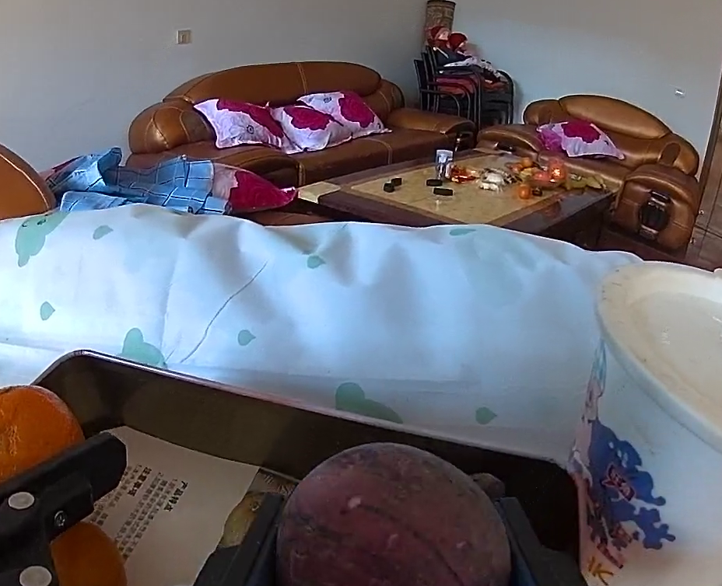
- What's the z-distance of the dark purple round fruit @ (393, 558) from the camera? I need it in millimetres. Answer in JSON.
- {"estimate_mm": 72}
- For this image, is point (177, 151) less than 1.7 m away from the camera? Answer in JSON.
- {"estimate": false}
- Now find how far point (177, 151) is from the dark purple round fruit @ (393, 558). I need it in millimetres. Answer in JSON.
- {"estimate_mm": 2377}
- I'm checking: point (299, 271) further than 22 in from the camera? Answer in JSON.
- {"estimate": false}
